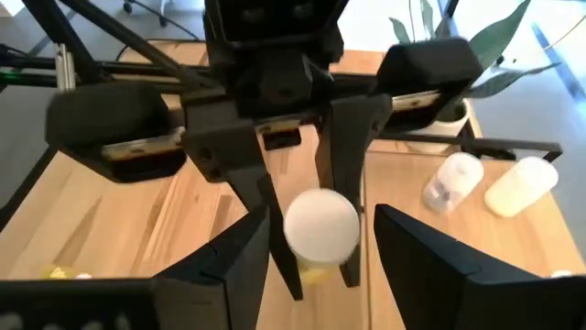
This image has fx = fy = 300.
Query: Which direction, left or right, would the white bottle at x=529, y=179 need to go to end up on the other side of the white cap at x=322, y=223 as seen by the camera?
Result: Left.
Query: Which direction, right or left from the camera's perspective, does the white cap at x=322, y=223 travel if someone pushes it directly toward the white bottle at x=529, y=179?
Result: Right.
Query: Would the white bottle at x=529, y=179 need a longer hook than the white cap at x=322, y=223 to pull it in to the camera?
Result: Yes.
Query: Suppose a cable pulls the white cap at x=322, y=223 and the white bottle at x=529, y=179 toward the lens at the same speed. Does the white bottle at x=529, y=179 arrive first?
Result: No.
